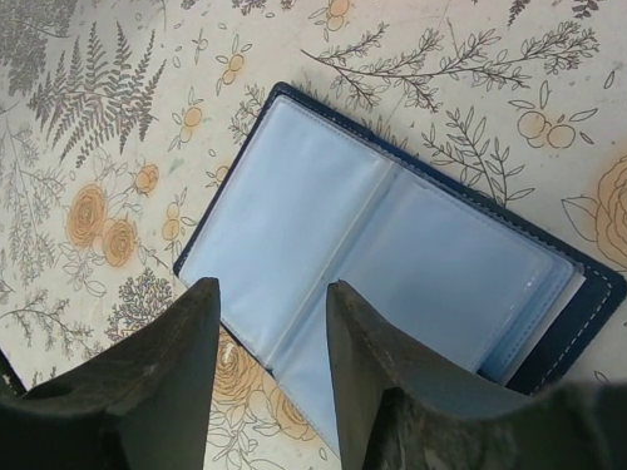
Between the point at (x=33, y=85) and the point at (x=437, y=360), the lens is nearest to the point at (x=437, y=360).
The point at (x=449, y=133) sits 0.201 m from the camera.
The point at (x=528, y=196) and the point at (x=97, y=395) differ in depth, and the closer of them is the point at (x=97, y=395).
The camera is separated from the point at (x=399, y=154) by 0.202 m.
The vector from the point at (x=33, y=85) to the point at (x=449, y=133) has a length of 0.334 m.
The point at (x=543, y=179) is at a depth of 0.181 m.
